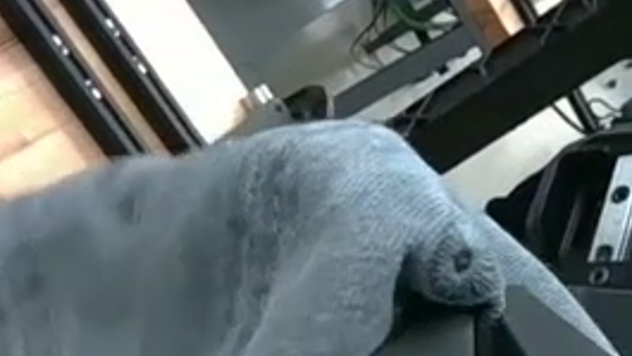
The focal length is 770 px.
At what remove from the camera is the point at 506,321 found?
0.09 meters

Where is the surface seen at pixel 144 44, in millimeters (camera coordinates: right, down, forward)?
(-136, -108, 655)

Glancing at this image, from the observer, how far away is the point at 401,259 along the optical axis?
96 millimetres

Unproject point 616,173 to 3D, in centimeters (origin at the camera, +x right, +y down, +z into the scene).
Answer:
(9.3, -0.2, 22.9)

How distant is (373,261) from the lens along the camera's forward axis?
0.10 m

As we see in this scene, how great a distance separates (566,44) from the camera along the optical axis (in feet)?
1.43

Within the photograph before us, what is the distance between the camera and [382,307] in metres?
0.10

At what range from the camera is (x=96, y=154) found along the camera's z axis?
593 mm

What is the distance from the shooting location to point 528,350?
0.263ft

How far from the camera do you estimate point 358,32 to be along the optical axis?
2819 mm

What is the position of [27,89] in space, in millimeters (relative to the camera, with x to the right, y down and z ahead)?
(-197, -61, 571)

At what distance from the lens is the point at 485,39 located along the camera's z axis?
1475mm
